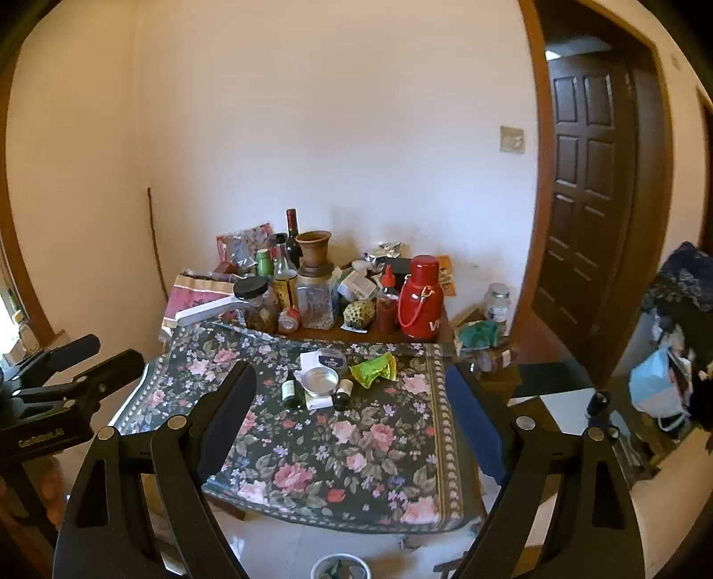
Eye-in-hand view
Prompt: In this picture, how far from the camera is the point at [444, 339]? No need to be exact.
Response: ~63 cm.

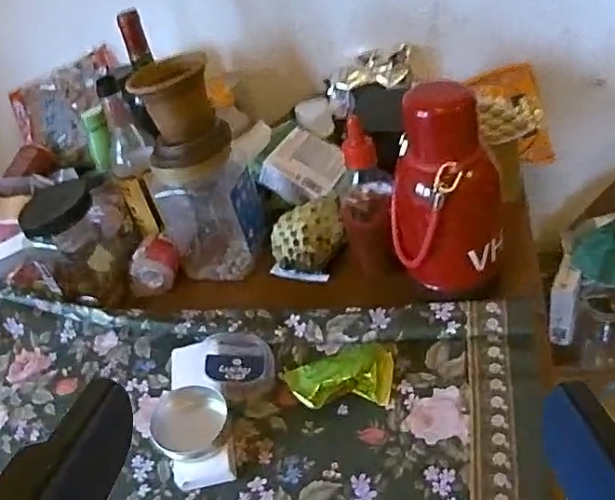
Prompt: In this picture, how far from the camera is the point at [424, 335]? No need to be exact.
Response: ~51 cm.

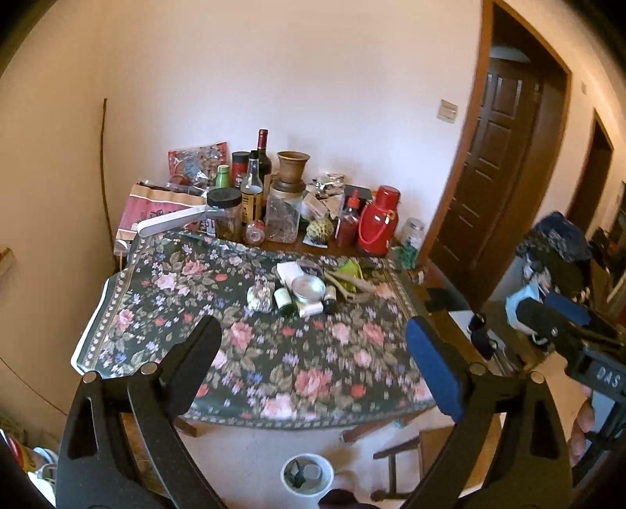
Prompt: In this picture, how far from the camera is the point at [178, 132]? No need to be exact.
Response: ~71 cm.

